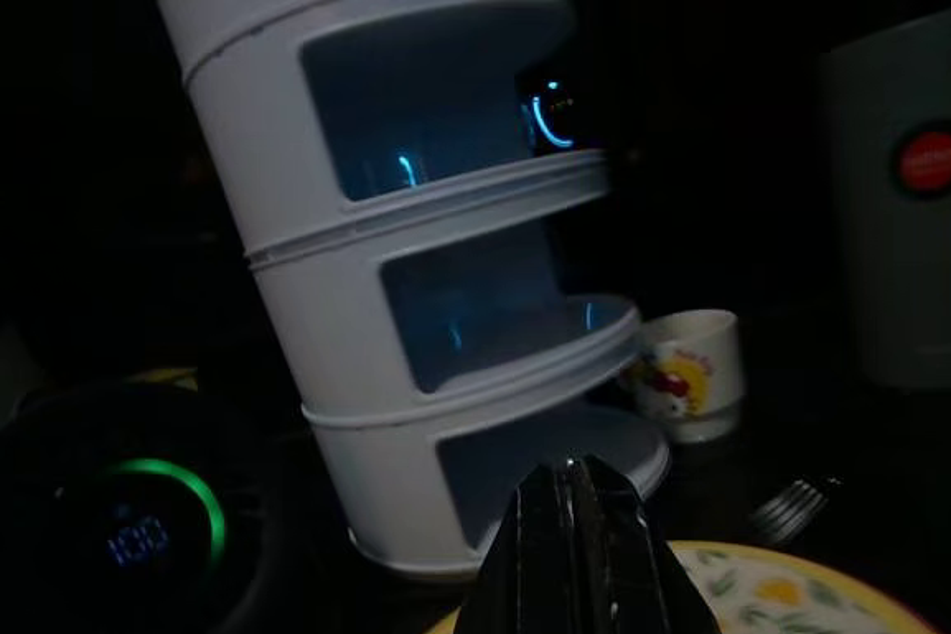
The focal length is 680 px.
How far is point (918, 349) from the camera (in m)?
0.467
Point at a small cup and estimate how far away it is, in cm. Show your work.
Position in the image: (688, 382)
Edge pixels: (632, 384), (740, 370)
Span in the image = sqrt((740 - 632)^2 + (384 - 370)^2) = 109 px
True span ≈ 7.7 cm
Distance = focal length * true span / span in the image = 680 * 7.7 / 109 = 48.0 cm
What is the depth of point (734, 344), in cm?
48.5
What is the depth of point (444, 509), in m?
0.384
